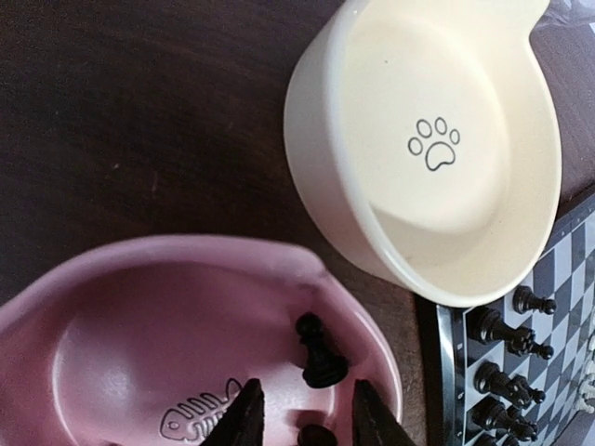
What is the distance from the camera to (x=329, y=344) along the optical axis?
100 millimetres

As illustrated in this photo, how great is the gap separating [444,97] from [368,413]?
0.406 ft

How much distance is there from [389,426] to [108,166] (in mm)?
110

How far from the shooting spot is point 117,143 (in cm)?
8.6

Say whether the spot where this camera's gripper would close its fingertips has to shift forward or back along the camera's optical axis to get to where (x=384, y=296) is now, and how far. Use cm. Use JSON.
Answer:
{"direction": "forward", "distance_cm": 3.3}

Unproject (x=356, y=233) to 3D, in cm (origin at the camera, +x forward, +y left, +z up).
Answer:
(8.2, -1.3, 0.0)

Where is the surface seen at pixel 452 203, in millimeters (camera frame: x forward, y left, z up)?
(123, -62, 12)

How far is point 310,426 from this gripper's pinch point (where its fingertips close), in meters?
0.03

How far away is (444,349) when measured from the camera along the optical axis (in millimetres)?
123

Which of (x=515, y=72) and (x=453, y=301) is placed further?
(x=515, y=72)

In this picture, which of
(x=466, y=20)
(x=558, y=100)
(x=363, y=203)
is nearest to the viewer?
(x=363, y=203)

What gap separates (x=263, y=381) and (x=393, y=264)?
0.06 m

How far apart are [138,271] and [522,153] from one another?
0.17 meters

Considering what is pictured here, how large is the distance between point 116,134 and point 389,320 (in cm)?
12.7

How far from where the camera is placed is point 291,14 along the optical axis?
10.2 centimetres

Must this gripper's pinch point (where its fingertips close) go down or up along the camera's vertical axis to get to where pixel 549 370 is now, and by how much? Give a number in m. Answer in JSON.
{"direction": "down", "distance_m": 0.053}

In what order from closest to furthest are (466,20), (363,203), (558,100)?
1. (363,203)
2. (466,20)
3. (558,100)

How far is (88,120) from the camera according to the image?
0.08 meters

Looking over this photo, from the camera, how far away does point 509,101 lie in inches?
4.86

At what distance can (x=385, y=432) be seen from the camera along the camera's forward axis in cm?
6.2

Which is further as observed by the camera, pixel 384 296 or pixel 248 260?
pixel 384 296

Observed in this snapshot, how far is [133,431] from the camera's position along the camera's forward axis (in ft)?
0.27

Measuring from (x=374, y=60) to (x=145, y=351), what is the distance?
5.08 inches

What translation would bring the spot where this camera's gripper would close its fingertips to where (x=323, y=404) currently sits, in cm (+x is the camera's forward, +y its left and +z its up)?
(1.6, -0.5, -1.4)

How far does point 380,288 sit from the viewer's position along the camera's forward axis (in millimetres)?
125

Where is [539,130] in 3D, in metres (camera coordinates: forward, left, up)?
(0.118, -0.114, 0.049)

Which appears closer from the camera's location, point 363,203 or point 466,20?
point 363,203
